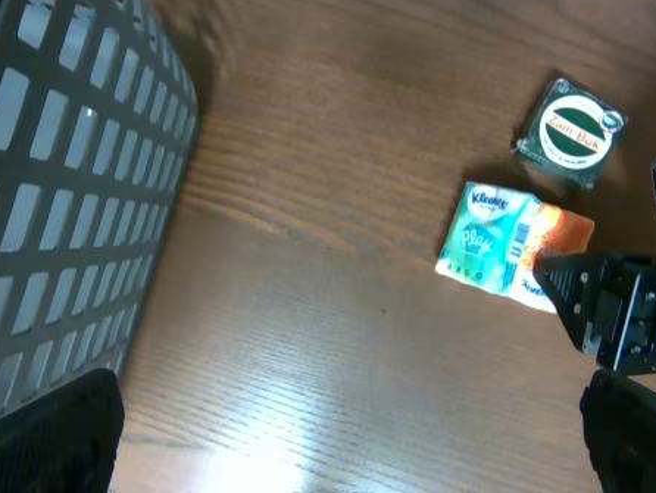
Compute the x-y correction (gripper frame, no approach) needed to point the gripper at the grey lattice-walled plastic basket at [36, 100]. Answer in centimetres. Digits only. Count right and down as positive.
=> -11.2, -3.9
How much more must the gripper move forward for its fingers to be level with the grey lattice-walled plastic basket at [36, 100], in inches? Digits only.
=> 4.0
